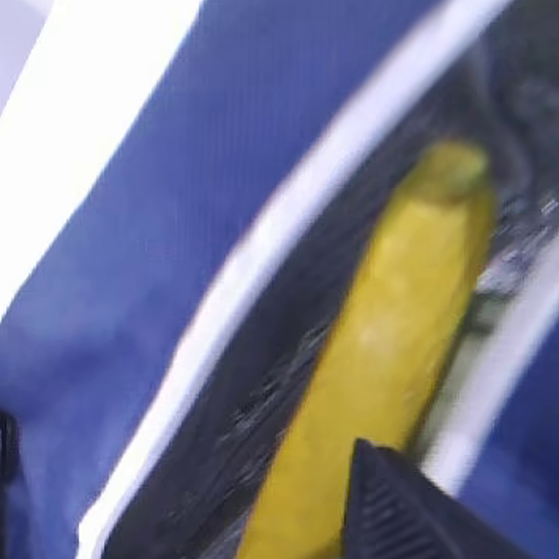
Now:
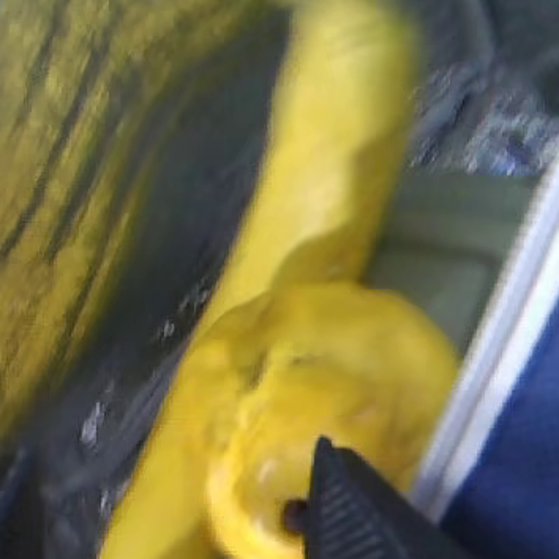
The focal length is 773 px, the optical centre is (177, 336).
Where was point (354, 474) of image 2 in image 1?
on the gripper
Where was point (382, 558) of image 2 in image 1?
on the gripper
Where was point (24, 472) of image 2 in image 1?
on the gripper
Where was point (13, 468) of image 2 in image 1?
on the gripper
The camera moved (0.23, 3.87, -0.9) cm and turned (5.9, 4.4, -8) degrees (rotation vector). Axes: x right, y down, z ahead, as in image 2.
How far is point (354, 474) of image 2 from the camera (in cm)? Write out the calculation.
Same point in image 1: it moves with the camera, so can't triangulate
Estimated depth ~ 10.5 cm
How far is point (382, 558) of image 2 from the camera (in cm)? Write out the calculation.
Same point in image 1: it moves with the camera, so can't triangulate
Estimated depth ~ 8.8 cm
